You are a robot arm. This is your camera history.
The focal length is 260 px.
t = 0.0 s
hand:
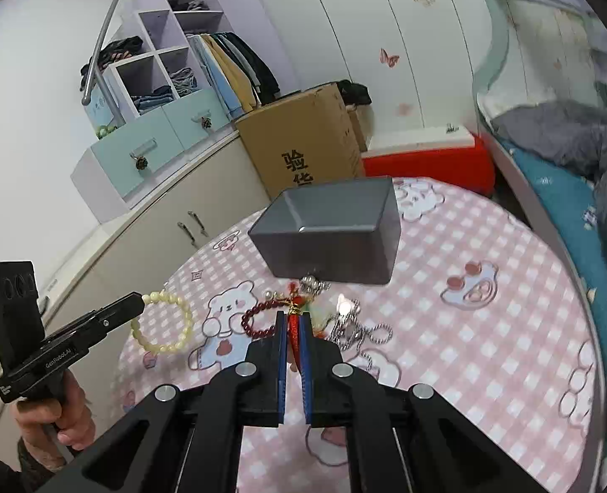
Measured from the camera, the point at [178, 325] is 30.4 cm away.
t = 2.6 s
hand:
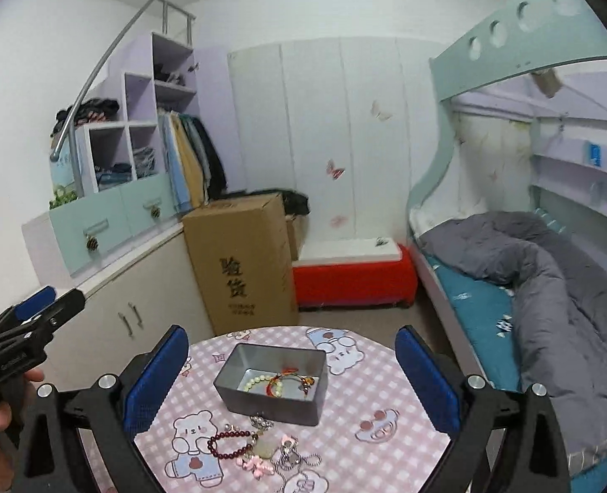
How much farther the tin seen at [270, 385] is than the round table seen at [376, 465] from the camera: 13.9 cm.
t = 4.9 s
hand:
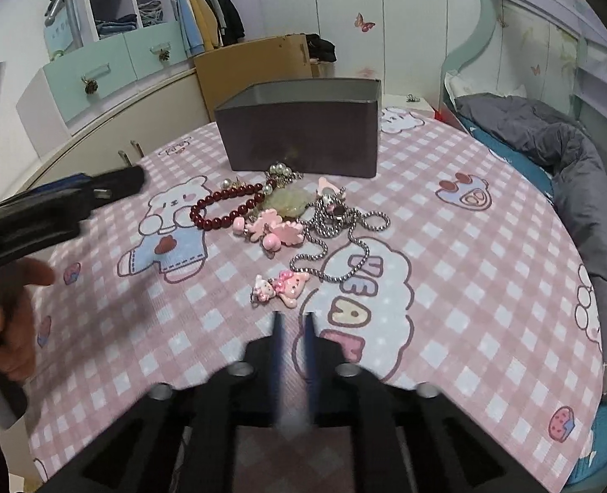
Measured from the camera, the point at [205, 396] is 6.1 cm away.
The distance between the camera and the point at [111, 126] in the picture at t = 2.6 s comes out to 80.1 cm.
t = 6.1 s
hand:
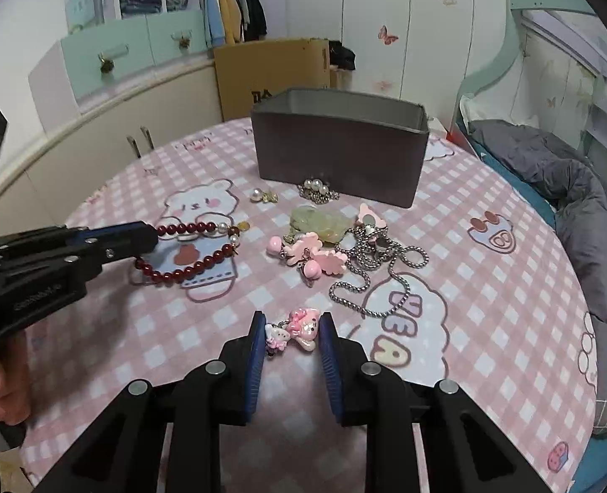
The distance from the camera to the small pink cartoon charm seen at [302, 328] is 12.3 cm.
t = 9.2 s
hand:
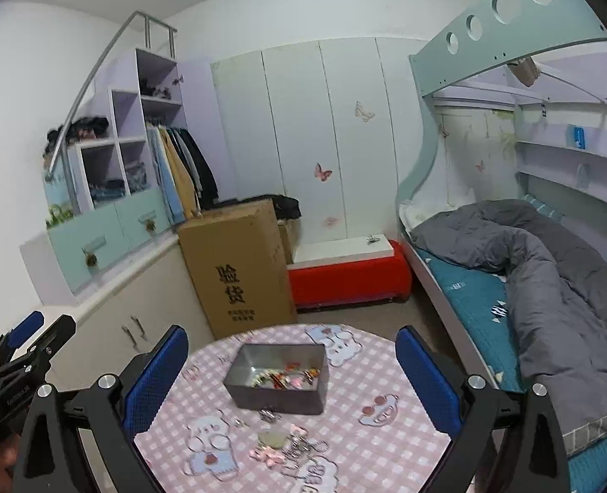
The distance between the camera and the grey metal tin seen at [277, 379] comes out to 39.1 cm.
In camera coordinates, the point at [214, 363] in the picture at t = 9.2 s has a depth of 45.6 cm.
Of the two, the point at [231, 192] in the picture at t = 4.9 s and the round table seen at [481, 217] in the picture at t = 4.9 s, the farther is the point at [231, 192] in the picture at t = 4.9 s.
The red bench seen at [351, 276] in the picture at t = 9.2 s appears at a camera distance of 157.6 cm.
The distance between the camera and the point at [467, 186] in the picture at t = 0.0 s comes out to 125.1 cm.
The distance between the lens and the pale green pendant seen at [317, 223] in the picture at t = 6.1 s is 17.9 cm.
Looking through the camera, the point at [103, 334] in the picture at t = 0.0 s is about 14.9 cm away.
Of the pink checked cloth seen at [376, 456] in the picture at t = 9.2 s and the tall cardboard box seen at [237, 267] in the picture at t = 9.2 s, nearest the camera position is the pink checked cloth.
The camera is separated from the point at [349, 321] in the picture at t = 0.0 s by 22.3 cm.
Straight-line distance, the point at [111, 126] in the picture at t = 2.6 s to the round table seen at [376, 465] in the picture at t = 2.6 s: 134.3 cm.
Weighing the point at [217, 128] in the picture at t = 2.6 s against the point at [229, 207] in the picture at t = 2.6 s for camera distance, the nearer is the point at [229, 207] in the picture at t = 2.6 s.
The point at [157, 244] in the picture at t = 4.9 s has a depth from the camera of 18.7 cm.
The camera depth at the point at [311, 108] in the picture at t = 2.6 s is 153.6 cm.
